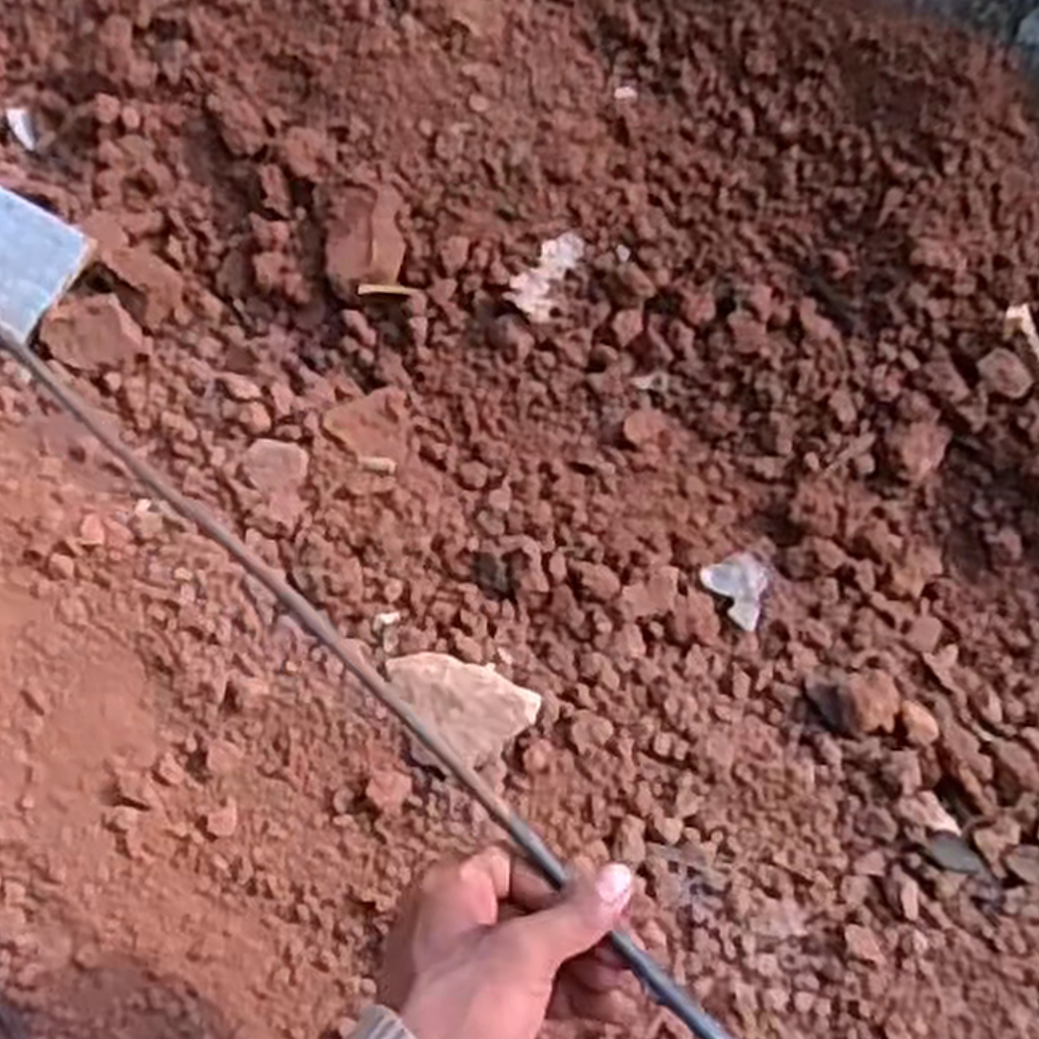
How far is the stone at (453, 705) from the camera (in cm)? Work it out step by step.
Edges: (389, 658), (502, 760)
Physical size: about 9.0 cm
Size in pixels = sqrt((502 - 389)^2 + (760 - 658)^2) = 152 px
Focal length: about 1260 px
Depth = focal length * physical size / size in pixels = 1260 * 9.0 / 152 = 74.6 cm
